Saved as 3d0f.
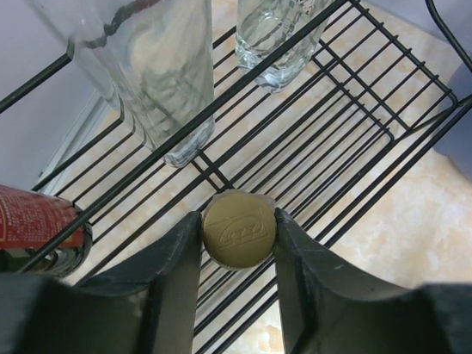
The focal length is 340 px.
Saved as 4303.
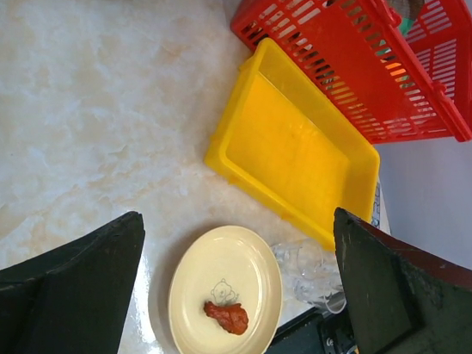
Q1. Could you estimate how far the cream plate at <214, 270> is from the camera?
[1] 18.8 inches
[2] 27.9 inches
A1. 1

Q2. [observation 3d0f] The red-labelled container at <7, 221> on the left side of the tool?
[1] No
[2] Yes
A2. 2

